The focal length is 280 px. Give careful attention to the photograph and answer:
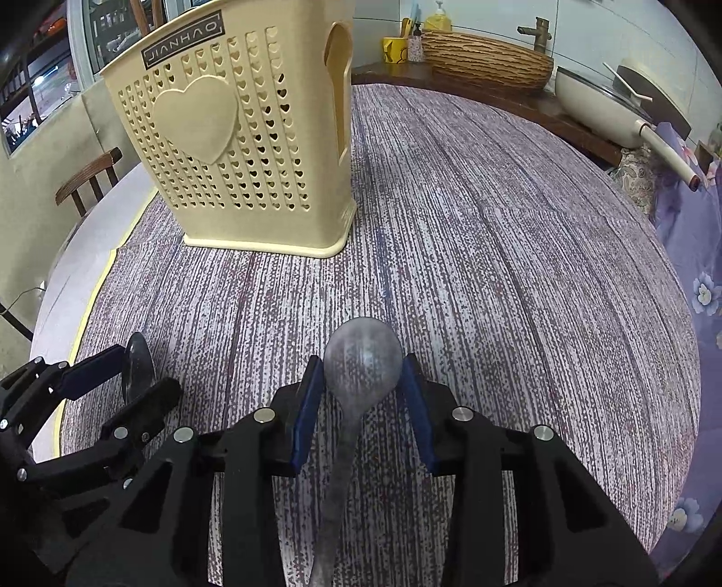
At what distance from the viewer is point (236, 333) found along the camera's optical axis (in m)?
0.142

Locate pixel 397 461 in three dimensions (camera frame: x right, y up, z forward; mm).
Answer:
(15, -73, 103)

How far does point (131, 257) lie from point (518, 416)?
30.5cm

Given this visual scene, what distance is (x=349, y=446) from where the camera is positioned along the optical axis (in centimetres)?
10.7

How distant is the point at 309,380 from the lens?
98mm

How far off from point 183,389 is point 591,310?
0.836 feet

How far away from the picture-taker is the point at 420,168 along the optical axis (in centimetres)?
23.2

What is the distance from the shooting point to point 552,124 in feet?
1.381

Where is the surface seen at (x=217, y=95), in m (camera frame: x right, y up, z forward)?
(-0.064, 0.087, 0.087)

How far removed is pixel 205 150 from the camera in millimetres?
114

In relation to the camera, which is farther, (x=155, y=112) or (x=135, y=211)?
(x=135, y=211)

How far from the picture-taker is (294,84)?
8.4 centimetres

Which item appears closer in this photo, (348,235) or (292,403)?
(292,403)

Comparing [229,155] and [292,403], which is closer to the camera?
[292,403]

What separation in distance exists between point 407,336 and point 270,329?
7.3cm

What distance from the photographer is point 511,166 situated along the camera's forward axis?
24.2 centimetres

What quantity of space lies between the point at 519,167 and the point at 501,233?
128 mm

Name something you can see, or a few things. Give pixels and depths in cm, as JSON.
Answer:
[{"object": "grey spoon", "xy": [363, 361], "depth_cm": 11.4}]
